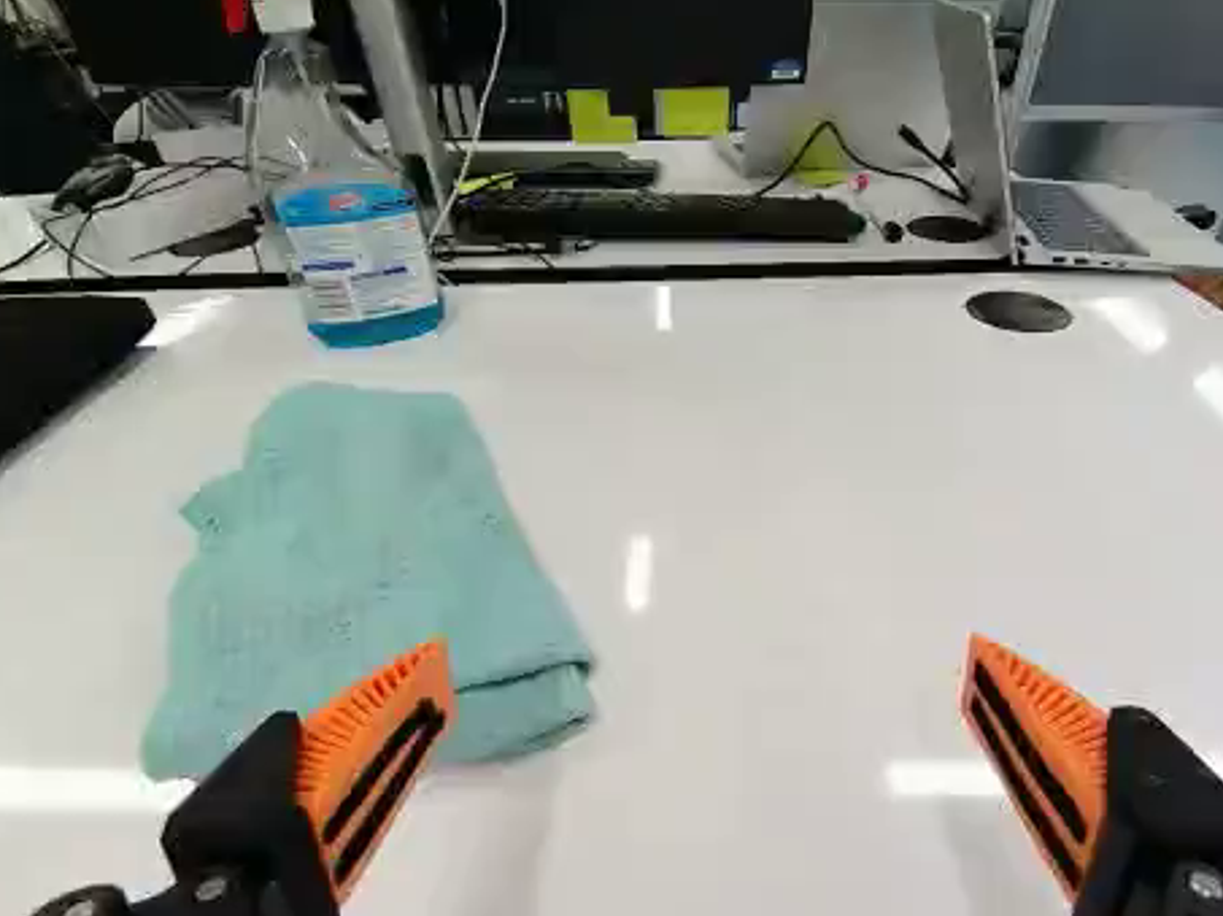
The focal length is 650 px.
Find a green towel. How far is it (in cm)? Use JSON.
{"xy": [352, 560], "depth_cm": 30.2}
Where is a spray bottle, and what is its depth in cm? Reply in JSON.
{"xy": [338, 152], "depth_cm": 40.9}
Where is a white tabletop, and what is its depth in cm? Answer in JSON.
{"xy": [946, 520], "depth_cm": 35.8}
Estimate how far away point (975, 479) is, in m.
0.389
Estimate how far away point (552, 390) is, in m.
0.474
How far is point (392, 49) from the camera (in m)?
0.497
